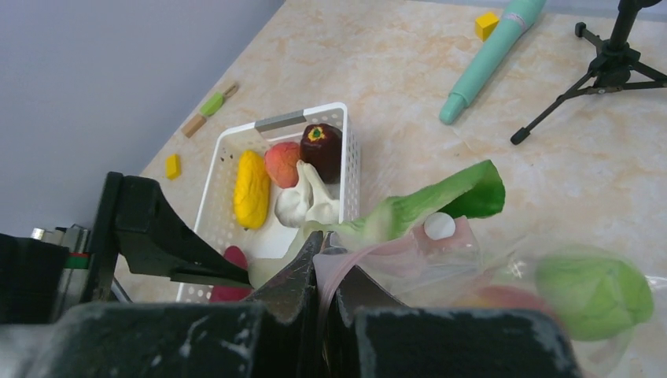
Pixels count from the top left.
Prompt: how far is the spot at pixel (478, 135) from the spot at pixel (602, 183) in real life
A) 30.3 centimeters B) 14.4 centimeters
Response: B

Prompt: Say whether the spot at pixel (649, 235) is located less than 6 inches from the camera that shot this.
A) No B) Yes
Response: A

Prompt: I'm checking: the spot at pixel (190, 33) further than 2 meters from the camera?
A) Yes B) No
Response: B

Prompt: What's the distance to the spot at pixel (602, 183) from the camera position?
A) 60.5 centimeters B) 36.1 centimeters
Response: B

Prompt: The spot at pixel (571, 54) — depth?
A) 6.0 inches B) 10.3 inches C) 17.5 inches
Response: C

